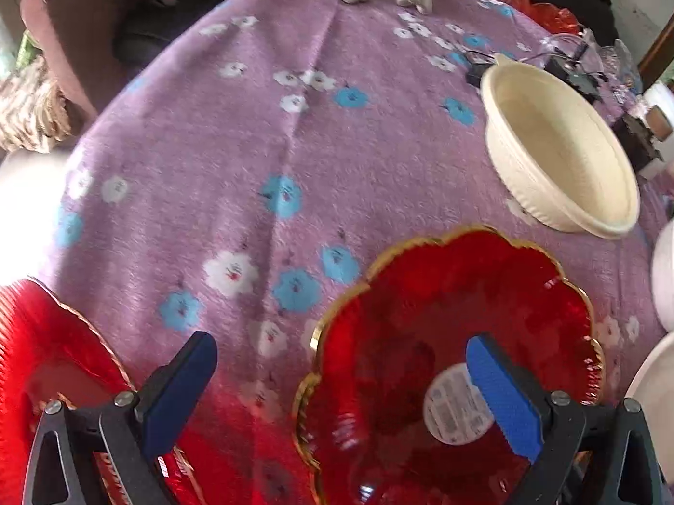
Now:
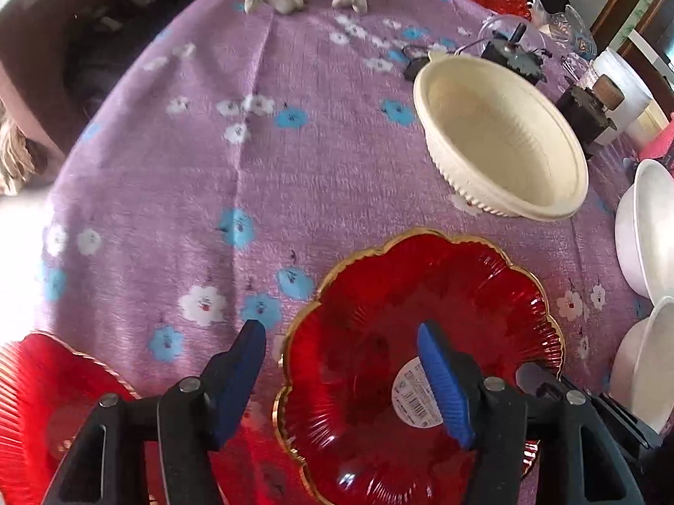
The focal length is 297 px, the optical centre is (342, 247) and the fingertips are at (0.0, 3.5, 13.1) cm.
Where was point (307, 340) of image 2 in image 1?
[345, 328]
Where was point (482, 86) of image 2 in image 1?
[543, 97]
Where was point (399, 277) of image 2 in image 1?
[453, 274]
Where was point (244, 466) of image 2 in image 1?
[244, 461]
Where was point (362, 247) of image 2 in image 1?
[419, 236]
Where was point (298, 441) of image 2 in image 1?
[317, 439]
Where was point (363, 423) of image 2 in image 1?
[389, 431]
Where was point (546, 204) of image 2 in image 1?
[603, 220]
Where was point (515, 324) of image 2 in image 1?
[559, 343]
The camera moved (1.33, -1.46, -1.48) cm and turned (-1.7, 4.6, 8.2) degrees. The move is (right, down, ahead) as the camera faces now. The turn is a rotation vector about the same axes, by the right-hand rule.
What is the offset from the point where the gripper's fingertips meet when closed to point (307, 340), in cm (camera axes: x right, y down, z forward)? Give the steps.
Match in image 1: (345, 328)
Lens distortion: too large to triangulate
Estimated depth ~ 13.5 cm
Right of the camera ~ -1.7 cm
Down from the camera ~ 4.4 cm
Offset = (right, down, depth) - fingertips = (-1.7, 4.4, 13.5) - (0.0, 3.5, 13.1) = (-1.7, 0.9, 0.4) cm
Is that point where the fingertips would close? maybe
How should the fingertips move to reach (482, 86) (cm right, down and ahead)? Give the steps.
Match in image 1: (543, 97)
Lens distortion: too large to triangulate
Estimated depth ~ 20.1 cm
Right of the camera ~ 11.8 cm
Down from the camera ~ -13.5 cm
Offset = (right, down, depth) - fingertips = (11.8, -13.5, 20.1) - (0.0, 3.5, 13.1) = (11.8, -17.0, 7.0) cm
Is that point where the fingertips would close? no
